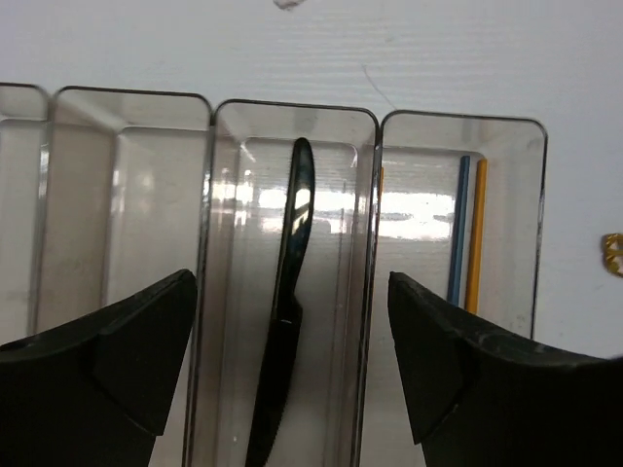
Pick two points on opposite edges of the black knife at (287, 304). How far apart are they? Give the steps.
Actual size ≈ 1.7 cm
Edges: (272, 302), (300, 306)
Size in pixels = sqrt((300 - 272)^2 + (306 - 302)^2) = 28 px
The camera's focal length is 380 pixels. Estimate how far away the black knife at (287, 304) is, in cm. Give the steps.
Distance from the camera = focal length * actual size / size in pixels = 380 * 1.7 / 28 = 23.1 cm
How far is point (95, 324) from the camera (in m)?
0.091
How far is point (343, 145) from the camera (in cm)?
23.6
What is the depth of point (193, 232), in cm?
23.9
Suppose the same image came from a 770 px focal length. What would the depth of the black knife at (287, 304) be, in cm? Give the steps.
Distance from the camera = focal length * actual size / size in pixels = 770 * 1.7 / 28 = 46.8 cm
